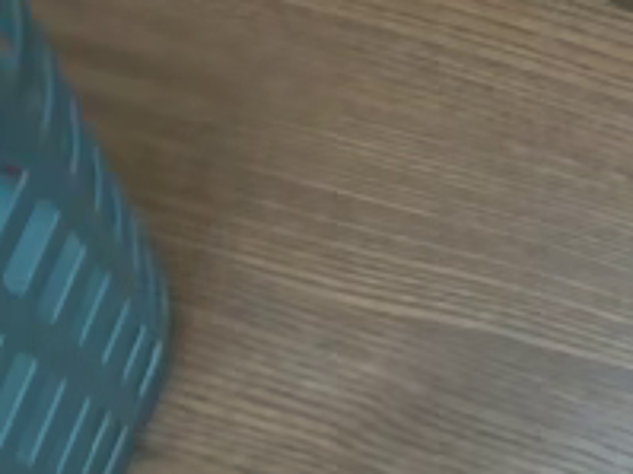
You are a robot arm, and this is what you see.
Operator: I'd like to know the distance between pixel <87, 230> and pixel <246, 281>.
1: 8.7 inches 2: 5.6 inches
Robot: 2: 5.6 inches
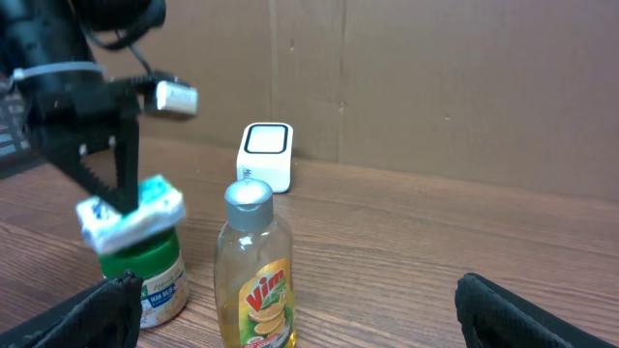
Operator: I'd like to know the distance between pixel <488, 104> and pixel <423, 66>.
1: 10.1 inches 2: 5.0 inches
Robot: 2: 5.0 inches
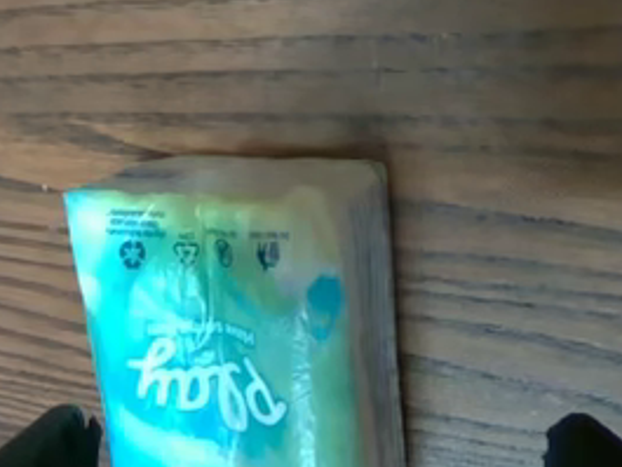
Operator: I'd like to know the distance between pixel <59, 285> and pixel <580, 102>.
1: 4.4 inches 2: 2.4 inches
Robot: 1: 4.4 inches
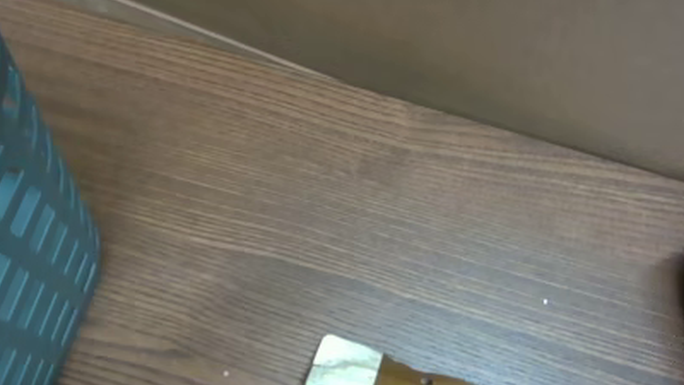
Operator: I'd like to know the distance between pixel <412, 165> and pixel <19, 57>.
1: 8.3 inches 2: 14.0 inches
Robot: 2: 14.0 inches
